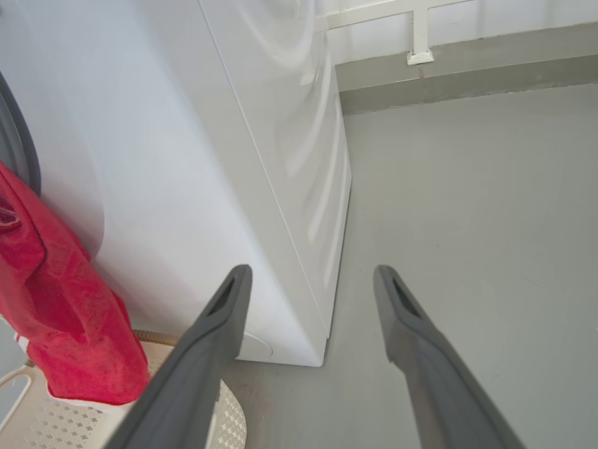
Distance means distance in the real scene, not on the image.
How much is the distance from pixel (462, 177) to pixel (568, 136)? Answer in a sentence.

They're about 0.251 metres apart.

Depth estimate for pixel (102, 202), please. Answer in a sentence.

It's roughly 0.236 metres from the lens.

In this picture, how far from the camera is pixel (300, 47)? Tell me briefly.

Roughly 0.342 metres.

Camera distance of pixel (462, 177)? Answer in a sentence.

It's roughly 0.621 metres from the lens.

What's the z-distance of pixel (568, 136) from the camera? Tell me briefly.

Depth: 0.624 metres.

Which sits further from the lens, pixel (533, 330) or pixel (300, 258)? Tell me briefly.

Pixel (533, 330), by depth.

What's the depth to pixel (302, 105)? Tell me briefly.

0.341 metres from the camera.

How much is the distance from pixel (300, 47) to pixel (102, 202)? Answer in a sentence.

That's roughly 0.260 metres.

